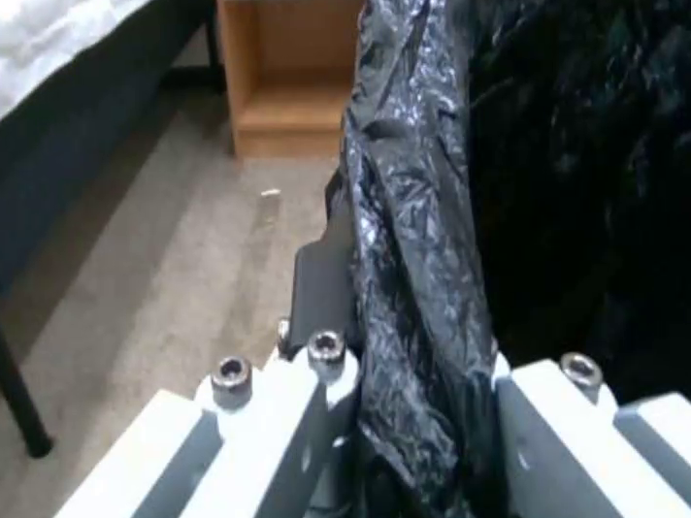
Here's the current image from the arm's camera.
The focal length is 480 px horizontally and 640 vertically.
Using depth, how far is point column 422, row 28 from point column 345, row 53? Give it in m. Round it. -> Approximately 1.25 m
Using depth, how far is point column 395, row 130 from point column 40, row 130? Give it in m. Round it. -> Approximately 0.60 m
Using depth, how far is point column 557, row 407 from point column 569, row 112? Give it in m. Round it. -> Approximately 0.12 m
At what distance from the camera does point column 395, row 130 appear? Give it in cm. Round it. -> Approximately 10 cm
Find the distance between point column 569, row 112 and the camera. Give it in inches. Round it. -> Approximately 7 in
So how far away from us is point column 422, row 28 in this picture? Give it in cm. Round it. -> Approximately 11 cm
